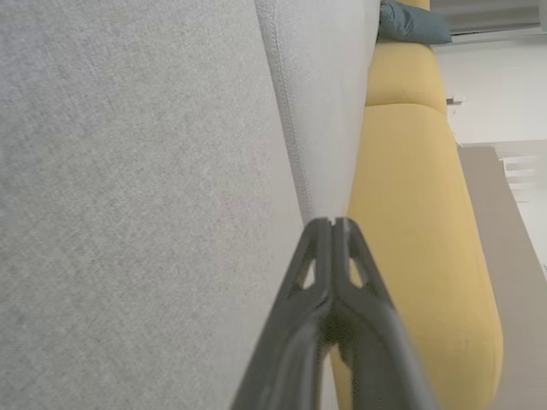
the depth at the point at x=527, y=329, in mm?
1082 millimetres.
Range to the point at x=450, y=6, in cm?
332.5 centimetres.
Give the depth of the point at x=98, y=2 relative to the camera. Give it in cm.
18.4 centimetres.
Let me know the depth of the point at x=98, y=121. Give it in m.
0.183 metres.
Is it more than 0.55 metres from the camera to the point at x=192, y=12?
No.
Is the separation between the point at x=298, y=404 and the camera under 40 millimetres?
No.
